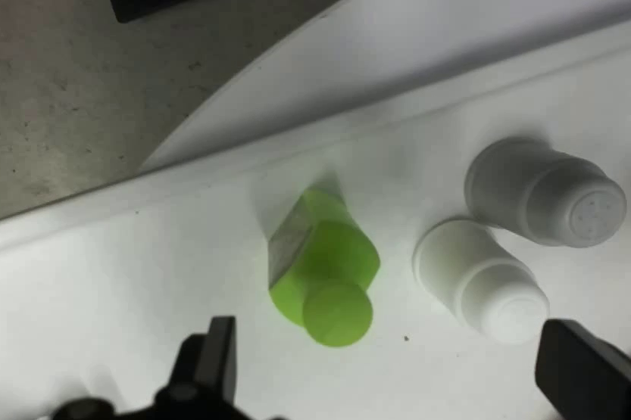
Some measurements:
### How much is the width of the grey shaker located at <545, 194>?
1.6 in

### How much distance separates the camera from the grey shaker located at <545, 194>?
8.4 in

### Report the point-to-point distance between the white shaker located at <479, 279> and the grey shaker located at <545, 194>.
1.6 in

